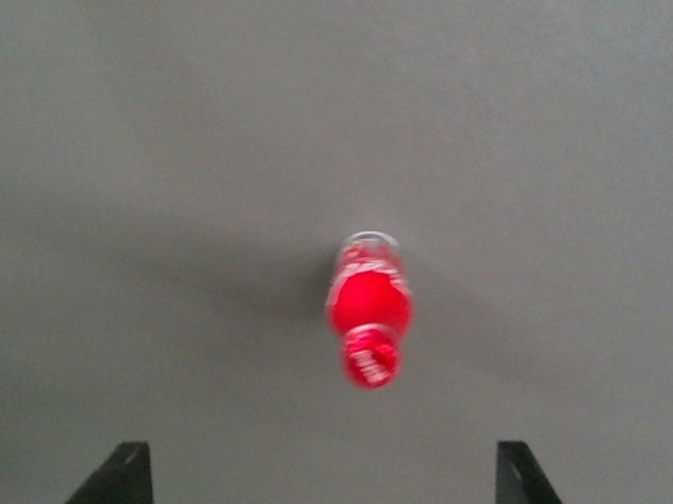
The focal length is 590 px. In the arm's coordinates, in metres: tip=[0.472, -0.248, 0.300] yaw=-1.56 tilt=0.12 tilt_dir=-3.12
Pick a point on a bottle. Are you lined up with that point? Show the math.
Bottle: at (369, 302)
Where the gripper would land: (341, 224)
Offset right in the image ~ 0.018 m
Offset up in the image ~ -0.018 m
Image right, in the arm's axes = (cos(yaw), sin(yaw)) = (cos(-1.56), sin(-1.56)) = (0.011, -1.000)
Image up, in the arm's axes = (-sin(yaw), cos(yaw)) = (1.000, 0.011)
Move = offset right * image right + offset up * image up = 0.018 * (0.011, -1.000) + (-0.018) * (1.000, 0.011) = (-0.018, -0.018) m
Goal = tip + move = (0.472, -0.248) + (-0.018, -0.018) = (0.454, -0.266) m
Distance to move = sqrt((-0.018)**2 + (-0.018)**2) = 0.025 m
Lined up (within 0.02 m)? 0.025 >= 0.02, so no
